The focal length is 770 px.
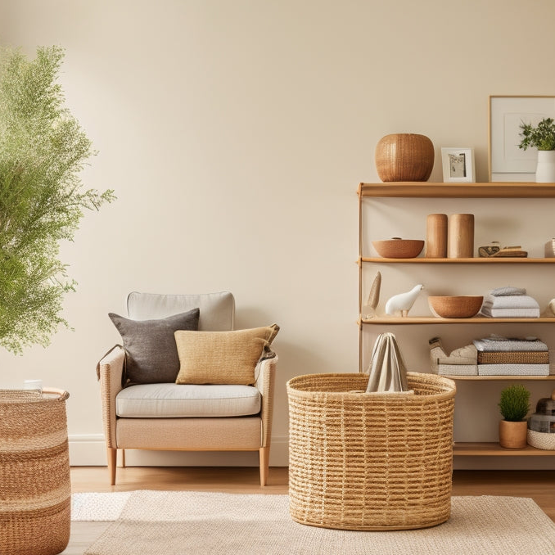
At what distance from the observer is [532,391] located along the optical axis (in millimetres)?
4330

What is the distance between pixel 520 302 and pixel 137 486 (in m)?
2.20

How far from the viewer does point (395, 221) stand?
4.38 meters

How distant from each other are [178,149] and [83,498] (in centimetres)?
199

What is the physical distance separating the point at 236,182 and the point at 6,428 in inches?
88.4

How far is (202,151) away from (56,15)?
44.5 inches

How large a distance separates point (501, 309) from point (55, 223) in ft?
7.66

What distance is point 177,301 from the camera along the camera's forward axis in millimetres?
4252

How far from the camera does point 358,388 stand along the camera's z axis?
355 cm

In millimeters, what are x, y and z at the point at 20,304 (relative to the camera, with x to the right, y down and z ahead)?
(-981, 102, 2935)

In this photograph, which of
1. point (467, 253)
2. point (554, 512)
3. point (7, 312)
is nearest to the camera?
point (7, 312)

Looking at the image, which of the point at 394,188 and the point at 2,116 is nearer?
the point at 2,116

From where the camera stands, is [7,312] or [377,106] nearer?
[7,312]

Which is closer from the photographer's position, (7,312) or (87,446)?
(7,312)

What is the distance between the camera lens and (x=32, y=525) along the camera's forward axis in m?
2.59

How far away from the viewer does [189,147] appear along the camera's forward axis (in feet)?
14.5

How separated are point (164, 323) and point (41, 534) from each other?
162 cm

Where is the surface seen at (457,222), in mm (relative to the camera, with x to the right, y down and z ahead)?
(967, -297, 4108)

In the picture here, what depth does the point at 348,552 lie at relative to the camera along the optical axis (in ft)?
9.08

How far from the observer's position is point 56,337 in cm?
443

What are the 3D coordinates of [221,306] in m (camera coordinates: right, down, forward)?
(-0.31, 0.16, 4.24)

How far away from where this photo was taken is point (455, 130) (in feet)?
14.3

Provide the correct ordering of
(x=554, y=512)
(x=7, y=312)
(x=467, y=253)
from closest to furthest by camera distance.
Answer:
1. (x=7, y=312)
2. (x=554, y=512)
3. (x=467, y=253)
